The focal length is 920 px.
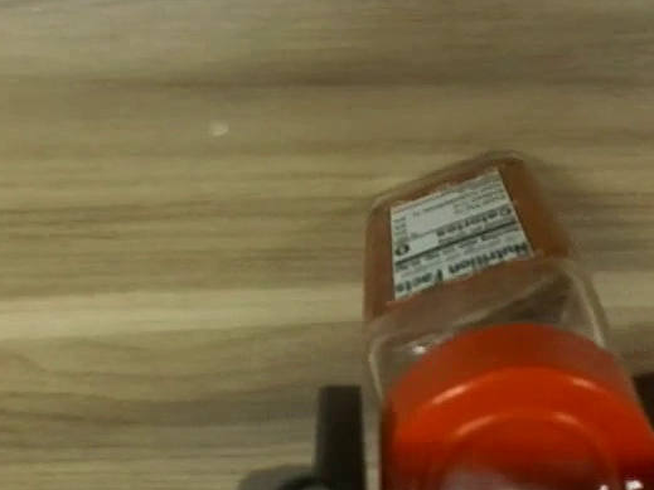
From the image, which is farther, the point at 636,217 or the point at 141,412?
the point at 141,412

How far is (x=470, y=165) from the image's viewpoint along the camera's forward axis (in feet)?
0.746

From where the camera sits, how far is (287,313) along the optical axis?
249mm

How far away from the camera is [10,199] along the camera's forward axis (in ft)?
0.792

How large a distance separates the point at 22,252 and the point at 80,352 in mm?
32

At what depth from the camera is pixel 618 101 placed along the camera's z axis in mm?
224

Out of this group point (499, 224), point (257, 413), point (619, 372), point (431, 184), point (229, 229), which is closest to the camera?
point (619, 372)

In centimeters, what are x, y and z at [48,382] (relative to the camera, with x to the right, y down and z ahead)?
(-7.9, 3.9, 26.1)

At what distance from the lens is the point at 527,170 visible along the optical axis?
216mm

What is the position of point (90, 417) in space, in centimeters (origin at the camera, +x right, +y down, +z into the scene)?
(-6.8, 5.0, 26.5)

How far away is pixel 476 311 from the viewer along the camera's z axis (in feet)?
0.532

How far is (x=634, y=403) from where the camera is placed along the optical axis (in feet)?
0.463

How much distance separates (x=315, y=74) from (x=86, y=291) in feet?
0.281

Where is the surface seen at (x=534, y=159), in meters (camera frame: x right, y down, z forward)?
(0.051, -0.021, 0.230)

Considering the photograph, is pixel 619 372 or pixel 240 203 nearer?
pixel 619 372

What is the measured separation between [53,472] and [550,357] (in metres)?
0.181

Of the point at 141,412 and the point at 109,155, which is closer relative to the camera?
the point at 109,155

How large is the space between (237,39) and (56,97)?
0.048m

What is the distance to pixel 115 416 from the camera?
0.867 feet

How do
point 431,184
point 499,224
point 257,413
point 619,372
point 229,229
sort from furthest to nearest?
1. point 257,413
2. point 229,229
3. point 431,184
4. point 499,224
5. point 619,372

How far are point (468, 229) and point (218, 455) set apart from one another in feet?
0.388

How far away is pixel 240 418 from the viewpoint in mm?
263

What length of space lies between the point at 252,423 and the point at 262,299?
40 millimetres
